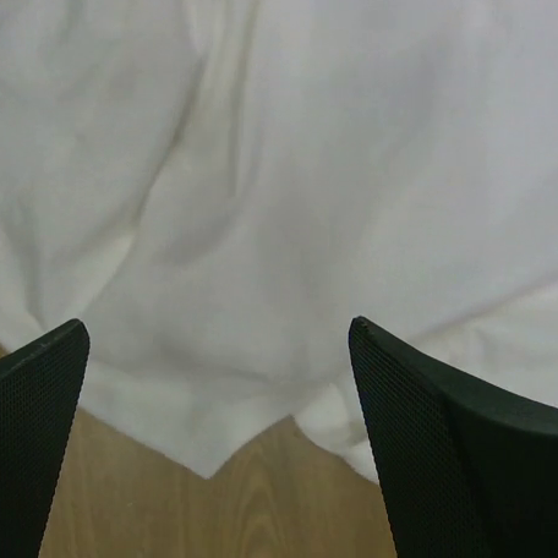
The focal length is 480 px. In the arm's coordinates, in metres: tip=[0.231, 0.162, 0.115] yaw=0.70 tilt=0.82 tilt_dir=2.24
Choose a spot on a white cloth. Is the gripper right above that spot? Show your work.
White cloth: pixel (213, 165)
Going straight down, the gripper lands at: (215, 298)
Offset right in the image: about -0.001 m
Offset up in the image: about 0.065 m
Image right, in the arm's axes = (cos(yaw), sin(yaw)) = (cos(0.70), sin(0.70)) = (0.765, 0.644)
Image up, in the arm's axes = (-sin(yaw), cos(yaw)) = (-0.644, 0.765)
Move = offset right * image right + offset up * image up = -0.001 * (0.765, 0.644) + 0.065 * (-0.644, 0.765) = (-0.043, 0.049) m
Target = tip + move = (0.231, 0.162) + (-0.043, 0.049) = (0.188, 0.211) m
Length of the move = sqrt((-0.043)^2 + 0.049^2) = 0.065 m
Lined up (within 0.02 m)? 0.065 >= 0.02, so no
